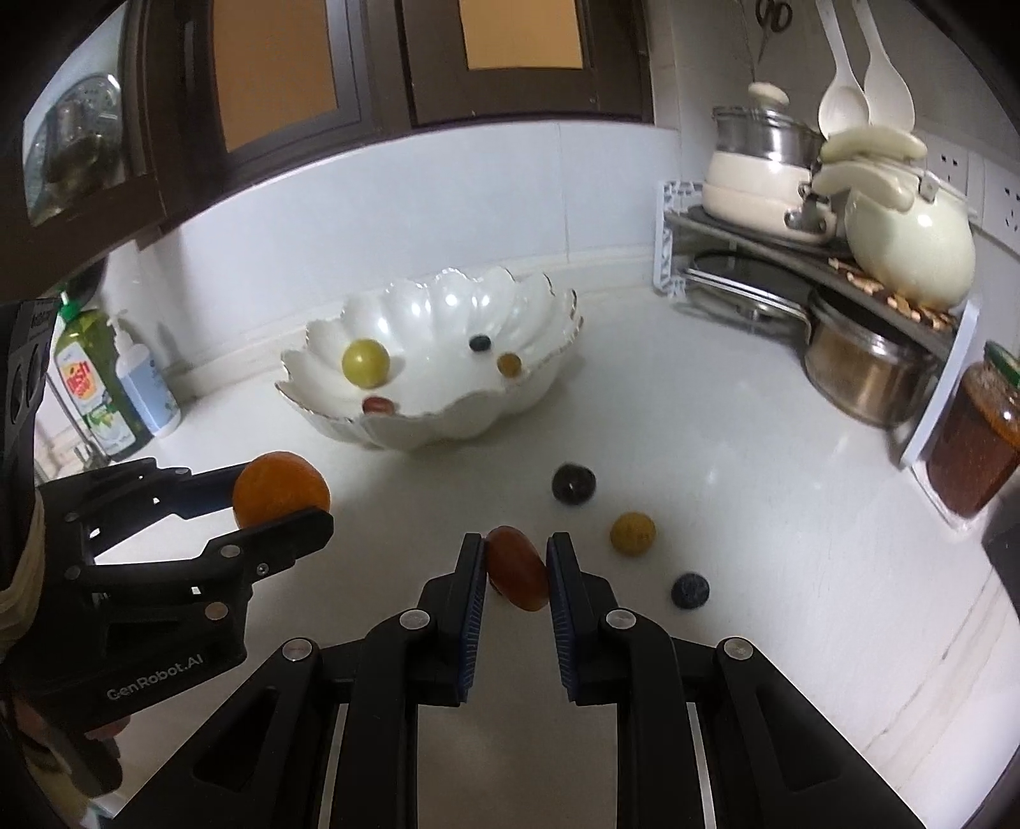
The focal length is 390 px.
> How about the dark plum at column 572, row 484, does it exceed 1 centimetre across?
Yes.
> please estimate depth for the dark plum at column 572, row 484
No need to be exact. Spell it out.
Twenty-five centimetres.
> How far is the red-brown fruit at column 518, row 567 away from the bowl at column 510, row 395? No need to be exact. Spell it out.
Seventeen centimetres.
